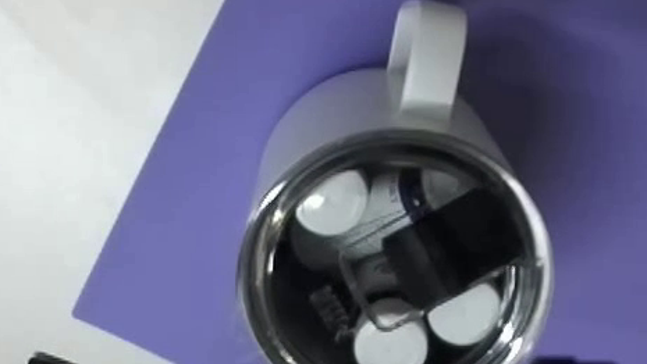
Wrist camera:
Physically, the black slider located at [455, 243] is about 3.6cm in length.
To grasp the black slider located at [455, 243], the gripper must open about 2.3cm.
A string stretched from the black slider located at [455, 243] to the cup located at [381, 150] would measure 3.4cm.
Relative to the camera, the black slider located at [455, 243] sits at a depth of 28.3cm.
